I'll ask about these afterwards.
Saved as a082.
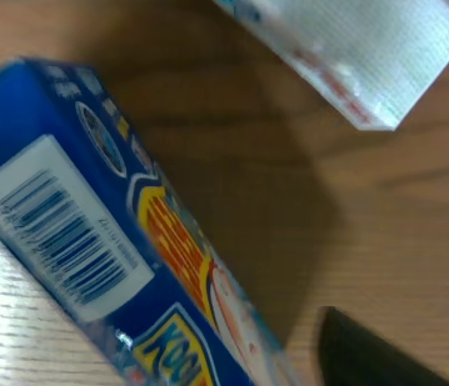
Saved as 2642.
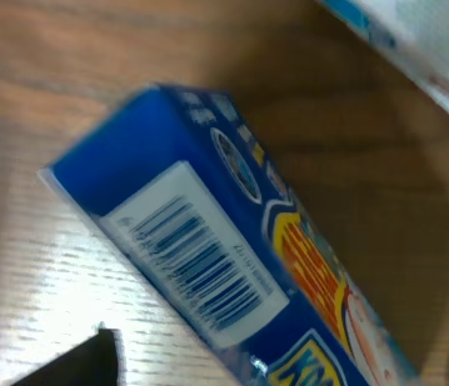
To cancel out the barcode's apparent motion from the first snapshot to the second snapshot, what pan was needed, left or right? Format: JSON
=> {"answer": "right"}
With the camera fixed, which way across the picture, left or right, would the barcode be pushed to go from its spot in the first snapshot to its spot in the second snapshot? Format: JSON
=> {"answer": "right"}
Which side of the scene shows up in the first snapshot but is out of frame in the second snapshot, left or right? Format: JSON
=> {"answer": "right"}
